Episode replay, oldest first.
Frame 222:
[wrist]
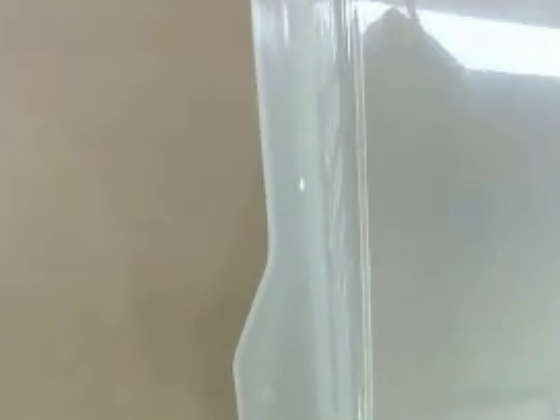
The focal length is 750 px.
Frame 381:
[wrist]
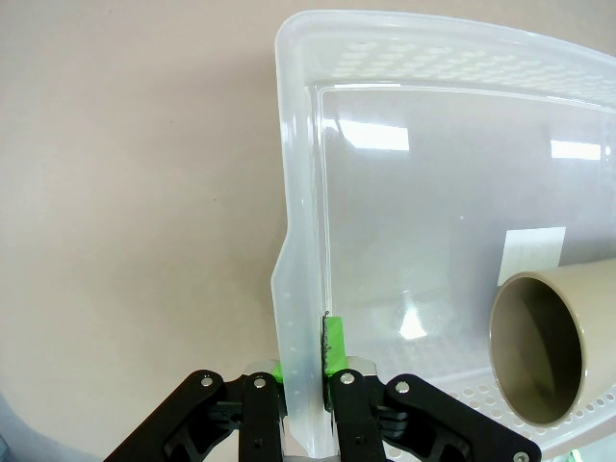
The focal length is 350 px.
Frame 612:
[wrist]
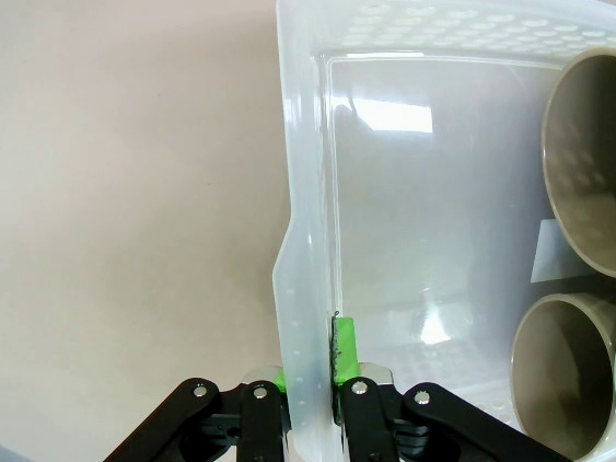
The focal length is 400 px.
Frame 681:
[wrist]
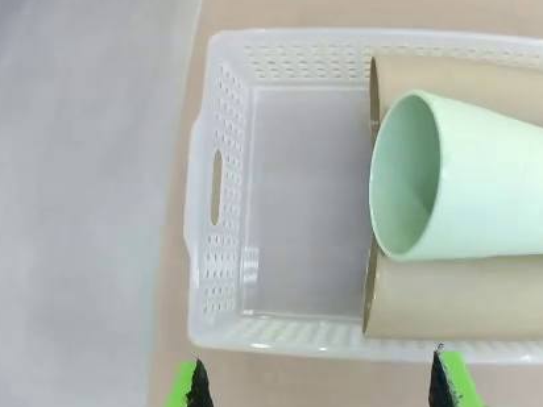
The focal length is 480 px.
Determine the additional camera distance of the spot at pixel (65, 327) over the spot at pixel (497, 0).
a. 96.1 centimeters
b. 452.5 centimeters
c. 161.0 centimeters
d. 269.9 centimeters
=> a
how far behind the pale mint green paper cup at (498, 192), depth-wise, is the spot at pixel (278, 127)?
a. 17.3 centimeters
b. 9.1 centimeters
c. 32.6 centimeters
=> a
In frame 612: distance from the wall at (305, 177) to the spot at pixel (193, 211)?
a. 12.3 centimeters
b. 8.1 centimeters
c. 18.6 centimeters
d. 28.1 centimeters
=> a
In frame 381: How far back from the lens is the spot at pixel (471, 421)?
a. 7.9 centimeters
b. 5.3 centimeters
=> a
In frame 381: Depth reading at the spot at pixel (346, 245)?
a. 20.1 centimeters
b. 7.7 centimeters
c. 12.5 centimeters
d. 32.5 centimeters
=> a
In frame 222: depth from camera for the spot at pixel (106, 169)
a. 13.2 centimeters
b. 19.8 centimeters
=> b
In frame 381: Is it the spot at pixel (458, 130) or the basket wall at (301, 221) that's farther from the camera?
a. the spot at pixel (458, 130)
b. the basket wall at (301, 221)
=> a
